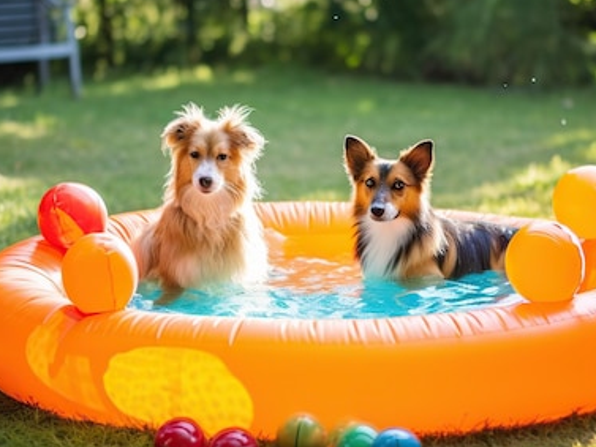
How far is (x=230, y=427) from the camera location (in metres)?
4.14

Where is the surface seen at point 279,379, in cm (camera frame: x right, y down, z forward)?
(-7, 59, 406)

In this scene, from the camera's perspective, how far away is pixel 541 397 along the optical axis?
417 centimetres

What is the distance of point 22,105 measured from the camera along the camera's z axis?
1311 cm

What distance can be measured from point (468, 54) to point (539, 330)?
1054 cm

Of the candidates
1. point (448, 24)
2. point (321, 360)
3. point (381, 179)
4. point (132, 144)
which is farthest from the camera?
point (448, 24)

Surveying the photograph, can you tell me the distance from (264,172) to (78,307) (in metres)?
5.28

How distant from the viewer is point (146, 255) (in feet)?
19.4

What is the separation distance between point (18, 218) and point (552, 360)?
4.70 meters

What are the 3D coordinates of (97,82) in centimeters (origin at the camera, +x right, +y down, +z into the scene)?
(-283, -198, 1532)

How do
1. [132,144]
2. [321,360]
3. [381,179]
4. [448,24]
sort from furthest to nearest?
1. [448,24]
2. [132,144]
3. [381,179]
4. [321,360]

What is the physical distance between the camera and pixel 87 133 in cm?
1137

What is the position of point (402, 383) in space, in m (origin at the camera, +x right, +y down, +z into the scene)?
(0.39, 0.60, 4.05)

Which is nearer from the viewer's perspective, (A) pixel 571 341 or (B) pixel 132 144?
(A) pixel 571 341

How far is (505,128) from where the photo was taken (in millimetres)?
11525

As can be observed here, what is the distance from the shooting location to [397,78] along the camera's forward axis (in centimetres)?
1551

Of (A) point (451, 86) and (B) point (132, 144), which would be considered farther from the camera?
(A) point (451, 86)

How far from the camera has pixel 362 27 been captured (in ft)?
50.7

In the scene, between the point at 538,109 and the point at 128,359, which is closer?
the point at 128,359

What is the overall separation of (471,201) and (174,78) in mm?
8140

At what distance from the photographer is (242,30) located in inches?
679

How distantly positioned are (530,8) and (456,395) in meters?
10.3

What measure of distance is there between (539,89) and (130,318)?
10.5m
